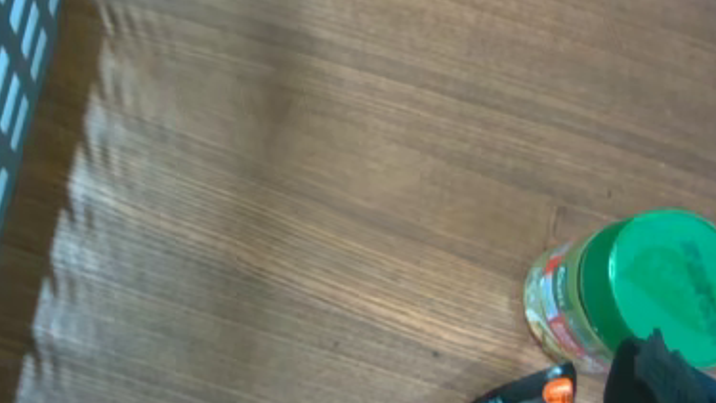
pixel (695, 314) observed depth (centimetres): 27.3
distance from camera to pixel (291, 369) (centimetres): 31.7
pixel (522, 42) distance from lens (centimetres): 39.7
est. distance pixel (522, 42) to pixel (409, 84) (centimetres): 8.3
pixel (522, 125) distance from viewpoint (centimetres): 38.1
